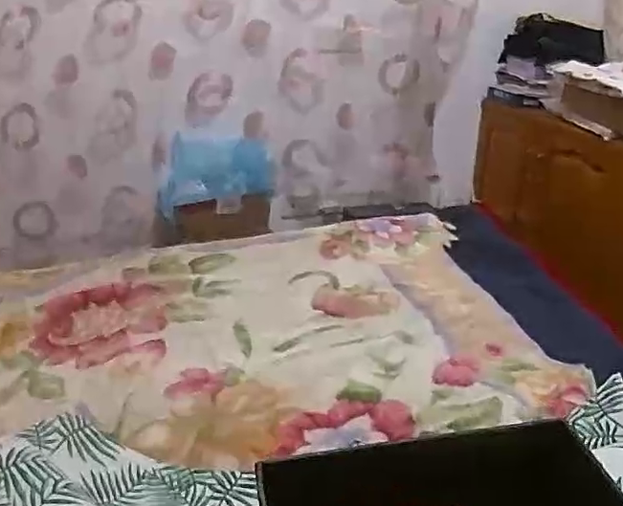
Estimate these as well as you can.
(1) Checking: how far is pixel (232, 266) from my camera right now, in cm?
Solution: Somewhere near 121.6 cm.
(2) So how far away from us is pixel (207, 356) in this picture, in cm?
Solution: I'd say 91.5 cm.
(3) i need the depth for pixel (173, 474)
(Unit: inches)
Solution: I'd estimate 25.4 in.
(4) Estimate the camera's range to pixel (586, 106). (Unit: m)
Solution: 1.660 m, roughly.
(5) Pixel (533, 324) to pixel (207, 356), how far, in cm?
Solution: About 56.0 cm apart.
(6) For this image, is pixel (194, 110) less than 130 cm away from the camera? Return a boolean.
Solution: False
